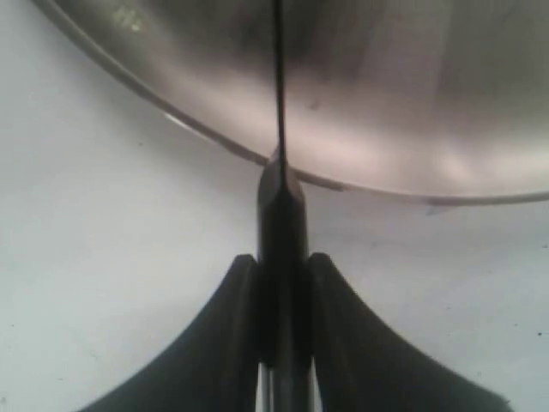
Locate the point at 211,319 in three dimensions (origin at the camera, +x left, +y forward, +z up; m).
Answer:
(0.012, 0.086, -0.027)

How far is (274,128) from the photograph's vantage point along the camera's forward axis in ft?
0.441

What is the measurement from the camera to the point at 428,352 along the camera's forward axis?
0.177 metres

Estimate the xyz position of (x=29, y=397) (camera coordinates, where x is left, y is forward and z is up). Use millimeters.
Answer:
(113, 197, -97)

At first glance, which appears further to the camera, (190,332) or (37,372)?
(37,372)

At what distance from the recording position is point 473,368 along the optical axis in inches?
7.13

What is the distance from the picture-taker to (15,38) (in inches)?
5.02

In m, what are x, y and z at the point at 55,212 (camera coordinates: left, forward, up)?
(0.079, 0.155, -0.009)

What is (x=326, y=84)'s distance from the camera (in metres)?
0.128

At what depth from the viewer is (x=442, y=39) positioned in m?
0.121

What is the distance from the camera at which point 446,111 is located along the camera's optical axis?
130 millimetres

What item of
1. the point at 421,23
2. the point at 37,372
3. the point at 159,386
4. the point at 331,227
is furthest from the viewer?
the point at 37,372

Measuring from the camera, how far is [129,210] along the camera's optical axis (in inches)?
5.99

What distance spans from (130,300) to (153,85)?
0.286 feet

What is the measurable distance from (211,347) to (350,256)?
0.292 feet

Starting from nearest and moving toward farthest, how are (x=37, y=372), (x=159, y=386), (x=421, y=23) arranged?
(x=159, y=386) < (x=421, y=23) < (x=37, y=372)

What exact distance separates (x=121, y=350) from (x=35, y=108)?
0.104 meters

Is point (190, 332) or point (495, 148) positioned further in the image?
point (495, 148)

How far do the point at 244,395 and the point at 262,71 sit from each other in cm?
9.2

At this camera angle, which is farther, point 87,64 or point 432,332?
point 432,332

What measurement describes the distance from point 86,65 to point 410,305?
0.469ft

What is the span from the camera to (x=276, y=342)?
10.0 centimetres

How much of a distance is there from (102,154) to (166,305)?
64 millimetres
